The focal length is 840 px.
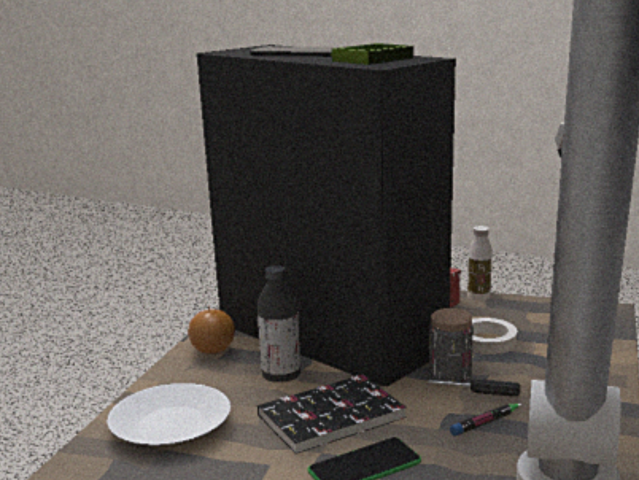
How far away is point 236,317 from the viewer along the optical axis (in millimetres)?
1582

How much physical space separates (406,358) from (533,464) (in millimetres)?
357

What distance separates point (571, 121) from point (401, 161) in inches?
17.60

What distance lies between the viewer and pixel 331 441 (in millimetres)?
1202

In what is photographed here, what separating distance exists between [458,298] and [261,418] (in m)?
0.566

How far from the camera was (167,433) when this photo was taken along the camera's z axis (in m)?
1.239

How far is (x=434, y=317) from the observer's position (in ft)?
4.417

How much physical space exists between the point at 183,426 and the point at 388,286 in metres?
0.378

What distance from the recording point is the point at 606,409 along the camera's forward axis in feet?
3.225

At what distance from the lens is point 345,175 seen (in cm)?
129.5

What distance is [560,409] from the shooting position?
98.8 cm

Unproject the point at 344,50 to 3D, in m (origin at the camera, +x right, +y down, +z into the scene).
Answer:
(0.038, -0.286, 1.287)

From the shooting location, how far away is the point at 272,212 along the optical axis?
1.434m

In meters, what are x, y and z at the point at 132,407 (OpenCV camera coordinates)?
(-0.288, 0.260, 1.295)
